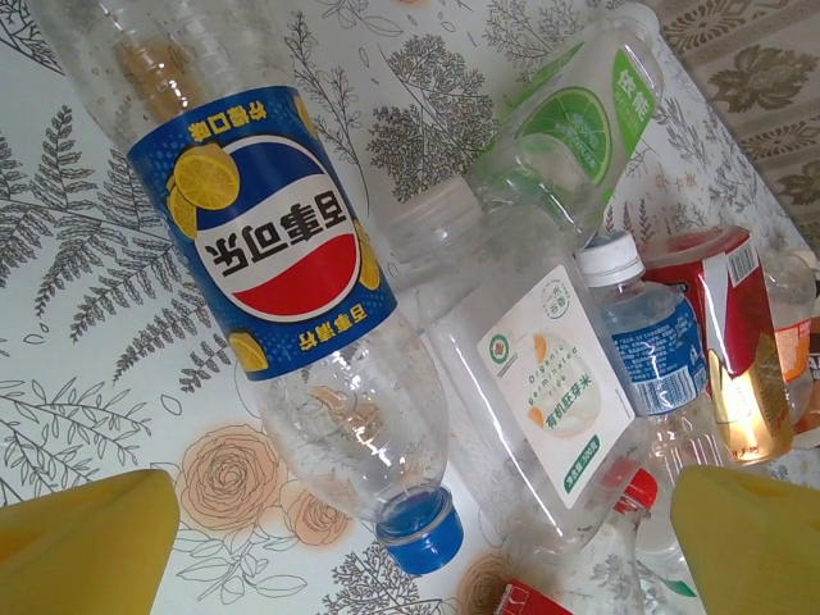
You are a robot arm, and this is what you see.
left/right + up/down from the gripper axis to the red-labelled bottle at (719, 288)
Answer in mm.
right by 165 / down by 37
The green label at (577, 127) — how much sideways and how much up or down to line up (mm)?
right by 70 / up by 48
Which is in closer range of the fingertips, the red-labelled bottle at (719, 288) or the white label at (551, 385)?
white label
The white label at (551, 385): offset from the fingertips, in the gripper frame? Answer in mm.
right by 56 / down by 49 / forward by 106
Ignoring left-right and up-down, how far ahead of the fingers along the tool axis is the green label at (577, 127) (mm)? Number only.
164
